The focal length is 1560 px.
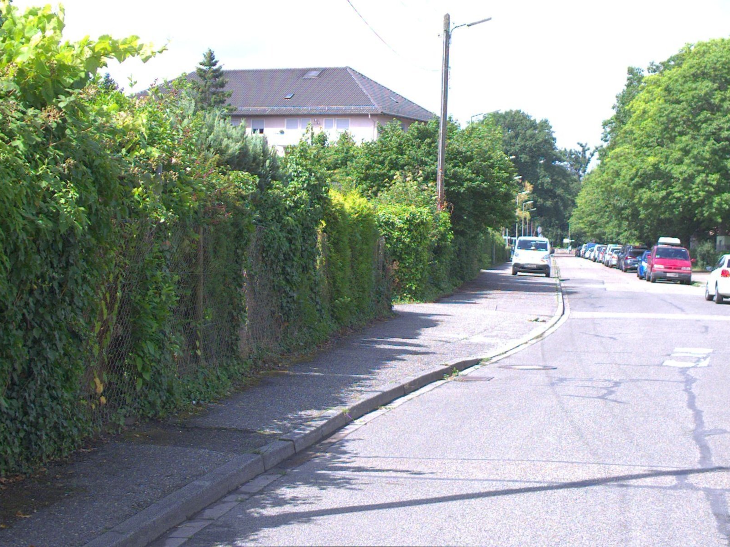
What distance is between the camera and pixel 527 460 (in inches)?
459

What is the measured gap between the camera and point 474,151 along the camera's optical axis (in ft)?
156

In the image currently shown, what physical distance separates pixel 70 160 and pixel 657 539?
3900mm

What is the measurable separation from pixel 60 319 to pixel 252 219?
5965 millimetres

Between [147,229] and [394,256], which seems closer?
[147,229]

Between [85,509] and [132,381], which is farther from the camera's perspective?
[132,381]

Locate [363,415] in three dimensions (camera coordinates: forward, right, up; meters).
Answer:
(13.80, -0.01, -1.24)

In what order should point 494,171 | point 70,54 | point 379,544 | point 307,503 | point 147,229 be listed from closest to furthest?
1. point 379,544
2. point 70,54
3. point 307,503
4. point 147,229
5. point 494,171

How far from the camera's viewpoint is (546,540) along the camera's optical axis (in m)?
8.48

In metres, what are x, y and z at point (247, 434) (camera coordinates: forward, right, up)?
(11.94, -0.90, -1.22)

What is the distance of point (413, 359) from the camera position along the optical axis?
20.2 meters

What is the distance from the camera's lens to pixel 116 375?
11.3m

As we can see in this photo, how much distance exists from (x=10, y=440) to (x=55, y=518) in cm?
79

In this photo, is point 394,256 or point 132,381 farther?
point 394,256

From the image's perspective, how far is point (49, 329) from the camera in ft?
29.9

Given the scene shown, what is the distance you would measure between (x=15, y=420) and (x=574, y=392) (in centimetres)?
952

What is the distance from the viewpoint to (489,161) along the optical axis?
1856 inches

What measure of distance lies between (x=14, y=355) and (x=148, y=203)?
388 cm

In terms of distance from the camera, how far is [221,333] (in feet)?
48.2

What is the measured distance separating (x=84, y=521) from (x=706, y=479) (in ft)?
15.4

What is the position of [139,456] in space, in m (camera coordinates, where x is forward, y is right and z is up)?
(10.44, -1.50, -1.22)

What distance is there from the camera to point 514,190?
48.0m

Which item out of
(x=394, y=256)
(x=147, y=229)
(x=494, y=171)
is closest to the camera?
(x=147, y=229)
